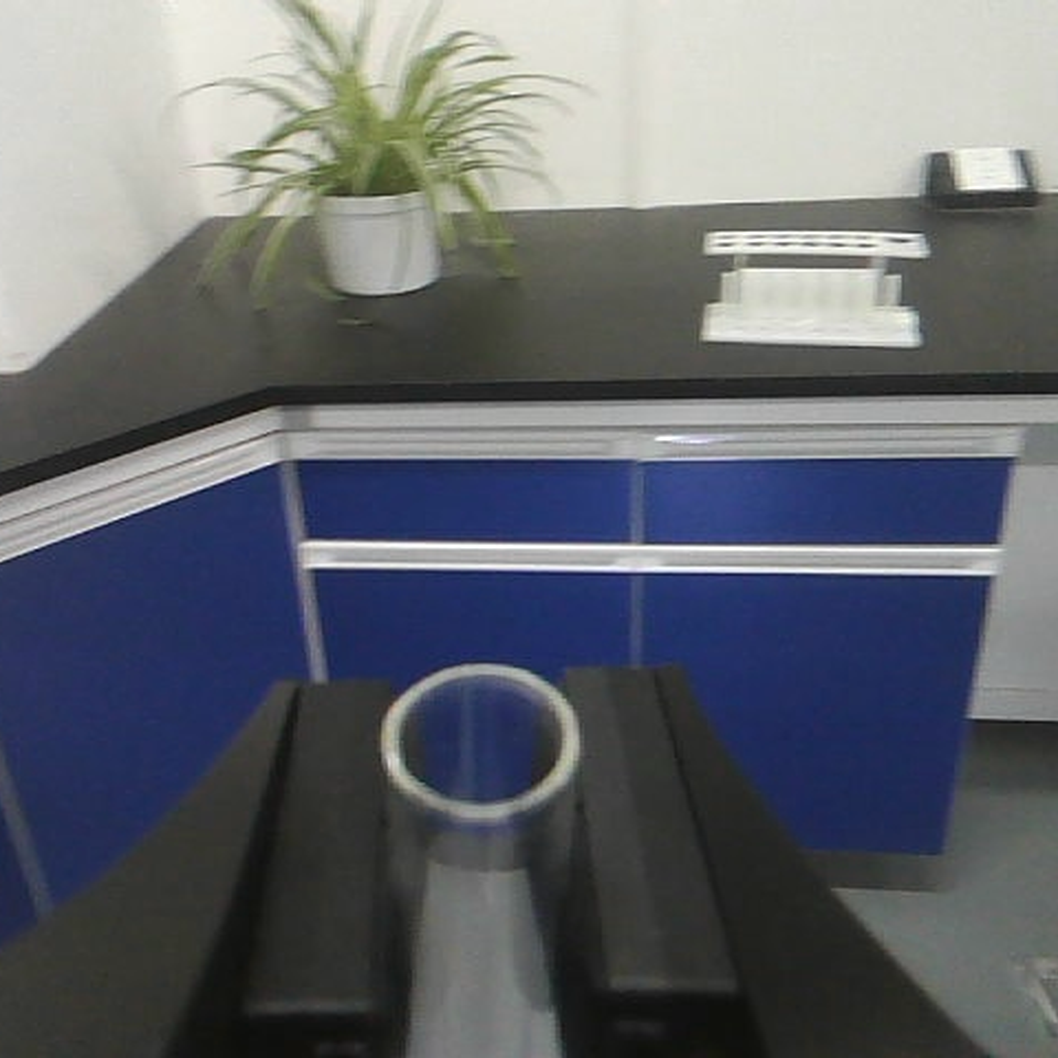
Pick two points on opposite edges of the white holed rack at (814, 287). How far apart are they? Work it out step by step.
Real size ≈ 19.4 cm
Edge pixels: (720, 284), (901, 290)
Size in the image = √((901 − 720)² + (290 − 284)²) = 181 px
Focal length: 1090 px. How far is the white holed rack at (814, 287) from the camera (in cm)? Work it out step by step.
Depth = focal length × real size / size in the image = 1090 × 19.4 / 181 = 116.8 cm
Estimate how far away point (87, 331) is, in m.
1.309
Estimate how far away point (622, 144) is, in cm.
170.2
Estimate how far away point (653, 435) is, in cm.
115.9
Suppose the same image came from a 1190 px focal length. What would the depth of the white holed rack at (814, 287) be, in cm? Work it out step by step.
Depth = focal length × real size / size in the image = 1190 × 19.4 / 181 = 127.5 cm
